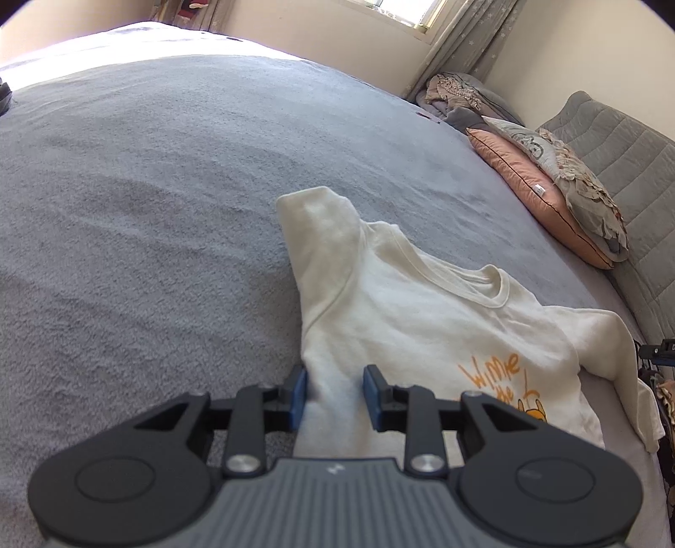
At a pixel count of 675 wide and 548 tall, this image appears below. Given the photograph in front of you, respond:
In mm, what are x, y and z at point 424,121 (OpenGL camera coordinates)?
(324, 643, -992)

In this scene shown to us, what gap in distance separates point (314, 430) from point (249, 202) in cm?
19.2

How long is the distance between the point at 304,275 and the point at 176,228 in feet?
0.326

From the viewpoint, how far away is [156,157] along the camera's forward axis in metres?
0.240

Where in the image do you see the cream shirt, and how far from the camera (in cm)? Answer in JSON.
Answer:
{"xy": [422, 329], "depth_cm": 21.1}

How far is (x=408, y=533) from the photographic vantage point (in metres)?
0.041

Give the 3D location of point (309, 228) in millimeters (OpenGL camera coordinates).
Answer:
(-17, 45, -202)

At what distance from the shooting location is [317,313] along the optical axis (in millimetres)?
178

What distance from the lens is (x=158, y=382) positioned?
0.133 metres

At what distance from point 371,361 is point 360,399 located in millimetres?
25

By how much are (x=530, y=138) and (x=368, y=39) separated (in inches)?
65.75

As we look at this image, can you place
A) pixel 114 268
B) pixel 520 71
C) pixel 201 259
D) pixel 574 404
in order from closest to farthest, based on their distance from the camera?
pixel 114 268 → pixel 201 259 → pixel 574 404 → pixel 520 71

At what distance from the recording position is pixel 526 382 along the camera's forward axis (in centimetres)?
23.0

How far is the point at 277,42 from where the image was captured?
1.699m

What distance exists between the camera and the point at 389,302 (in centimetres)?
22.0

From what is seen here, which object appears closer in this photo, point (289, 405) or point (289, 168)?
point (289, 405)

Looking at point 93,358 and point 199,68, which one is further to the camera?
point 199,68

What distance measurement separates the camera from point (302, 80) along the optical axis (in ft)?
2.310
